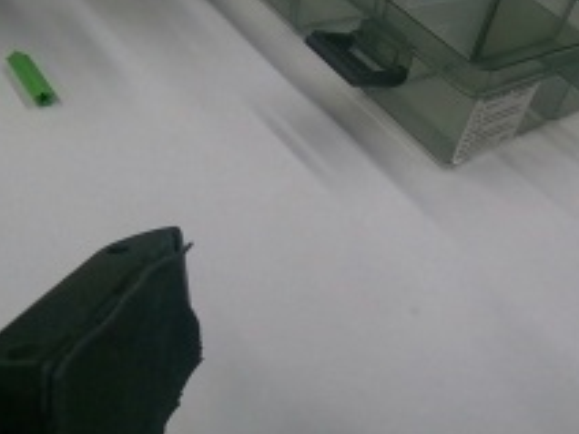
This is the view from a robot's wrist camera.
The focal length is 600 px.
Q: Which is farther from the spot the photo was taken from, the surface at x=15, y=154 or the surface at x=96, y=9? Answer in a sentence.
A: The surface at x=96, y=9 is further away.
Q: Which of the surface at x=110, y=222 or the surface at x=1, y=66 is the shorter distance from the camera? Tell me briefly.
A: The surface at x=110, y=222, by the look of it.
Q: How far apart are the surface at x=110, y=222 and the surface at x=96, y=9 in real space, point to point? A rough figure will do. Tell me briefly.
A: Around 4 inches, point to point.
